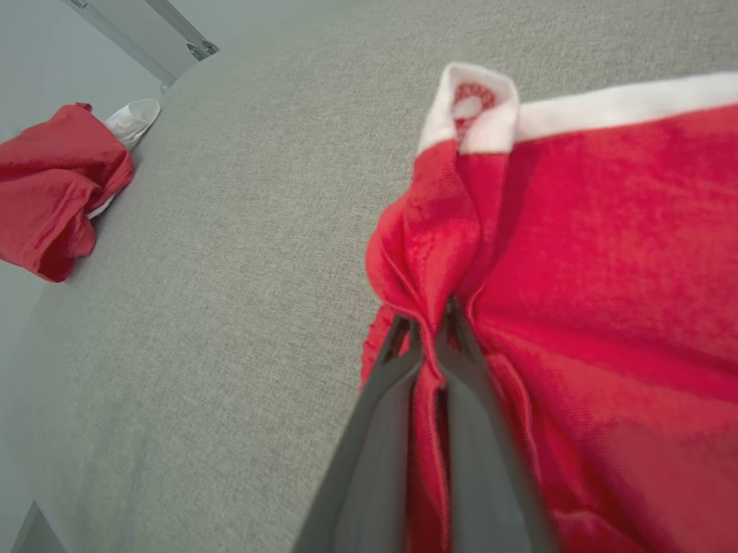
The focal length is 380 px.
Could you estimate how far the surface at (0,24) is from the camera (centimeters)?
66.6 cm.
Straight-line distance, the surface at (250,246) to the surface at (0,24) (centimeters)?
81.2 cm.
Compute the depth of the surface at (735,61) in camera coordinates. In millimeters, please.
129 mm.
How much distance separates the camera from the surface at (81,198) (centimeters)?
37.3 cm.
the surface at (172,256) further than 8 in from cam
Yes.
